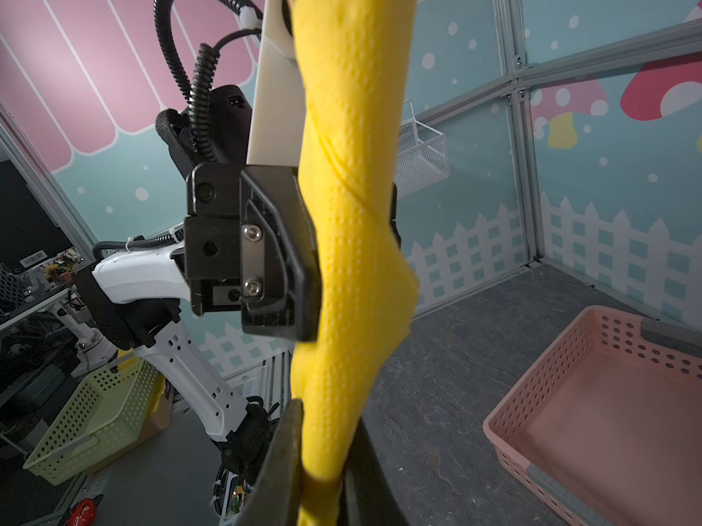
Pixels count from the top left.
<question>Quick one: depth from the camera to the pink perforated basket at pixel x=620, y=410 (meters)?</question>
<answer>0.472 m.</answer>
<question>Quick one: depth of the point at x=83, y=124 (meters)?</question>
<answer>0.546 m.</answer>
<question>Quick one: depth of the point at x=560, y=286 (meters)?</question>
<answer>0.708 m.</answer>
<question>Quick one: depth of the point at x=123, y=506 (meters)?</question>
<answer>0.581 m.</answer>
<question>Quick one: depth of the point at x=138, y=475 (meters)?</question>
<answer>0.636 m.</answer>
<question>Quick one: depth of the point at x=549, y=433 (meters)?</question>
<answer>0.475 m.</answer>
